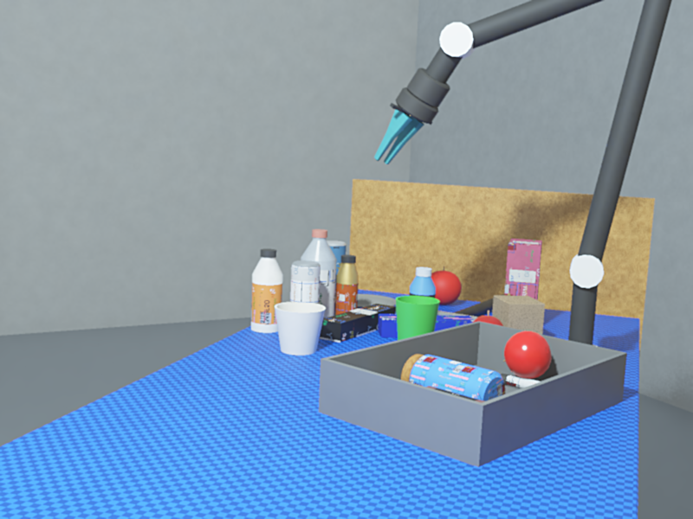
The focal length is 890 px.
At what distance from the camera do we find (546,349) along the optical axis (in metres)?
1.331

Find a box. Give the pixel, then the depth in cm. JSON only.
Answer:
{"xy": [353, 323], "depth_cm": 162.5}

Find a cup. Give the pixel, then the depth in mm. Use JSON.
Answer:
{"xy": [299, 326], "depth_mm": 1480}

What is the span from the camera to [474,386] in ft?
3.844

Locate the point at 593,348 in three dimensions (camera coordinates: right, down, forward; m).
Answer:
(0.371, 0.133, 1.330)

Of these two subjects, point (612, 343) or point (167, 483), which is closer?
point (167, 483)

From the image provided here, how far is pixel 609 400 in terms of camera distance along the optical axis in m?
1.279

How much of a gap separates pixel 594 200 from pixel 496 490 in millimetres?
642

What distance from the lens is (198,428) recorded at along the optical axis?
1121 mm

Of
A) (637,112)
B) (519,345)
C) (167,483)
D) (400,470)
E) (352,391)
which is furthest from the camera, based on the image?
(637,112)

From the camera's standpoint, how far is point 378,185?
223.4 centimetres

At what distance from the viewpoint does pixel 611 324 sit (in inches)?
72.74

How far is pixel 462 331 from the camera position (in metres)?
1.428

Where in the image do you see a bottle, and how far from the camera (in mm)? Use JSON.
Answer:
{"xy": [266, 292], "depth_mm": 1634}

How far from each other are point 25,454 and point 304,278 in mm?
691

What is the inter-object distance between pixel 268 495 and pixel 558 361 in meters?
0.609

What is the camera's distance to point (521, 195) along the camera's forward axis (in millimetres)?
2126

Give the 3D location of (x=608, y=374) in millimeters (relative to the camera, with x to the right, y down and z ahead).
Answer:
(374, 164, 1264)

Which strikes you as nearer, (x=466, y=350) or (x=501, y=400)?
(x=501, y=400)

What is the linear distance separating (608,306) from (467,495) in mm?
1251
